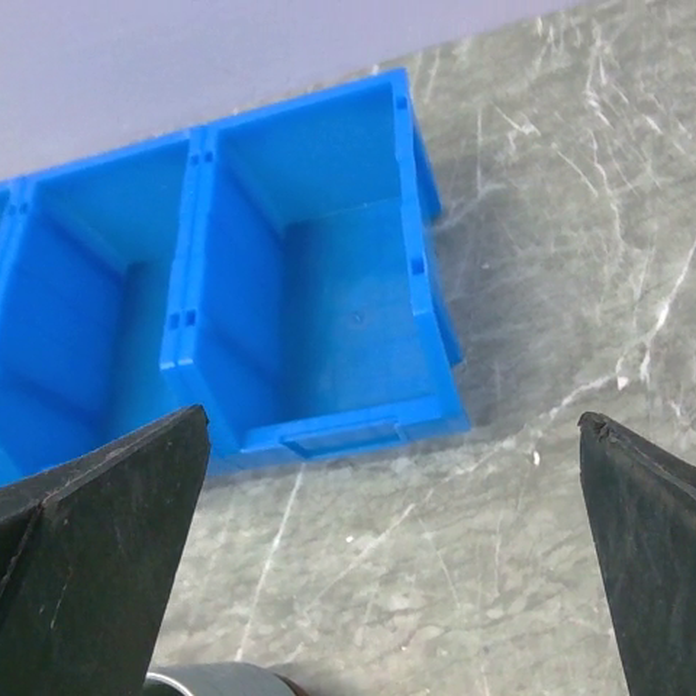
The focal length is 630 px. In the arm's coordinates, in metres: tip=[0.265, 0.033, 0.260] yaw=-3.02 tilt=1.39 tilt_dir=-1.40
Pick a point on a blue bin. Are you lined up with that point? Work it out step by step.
Blue bin: at (313, 354)
Spot straight below the gripper: (522, 587)
Error right in the image ~ -0.142 m
Error up in the image ~ 0.168 m
Image right, in the arm's axes = (cos(yaw), sin(yaw)) = (cos(-3.02), sin(-3.02)) = (-0.993, -0.121)
Image up, in the arm's axes = (-sin(yaw), cos(yaw)) = (0.121, -0.993)
Move = error right * image right + error up * image up = -0.142 * (-0.993, -0.121) + 0.168 * (0.121, -0.993) = (0.161, -0.150) m
Target = tip + move = (0.265, 0.033) + (0.161, -0.150) = (0.426, -0.117) m
Length of the move = sqrt(0.161**2 + (-0.150)**2) = 0.220 m
Lined up (within 0.02 m)? 0.220 >= 0.02, so no
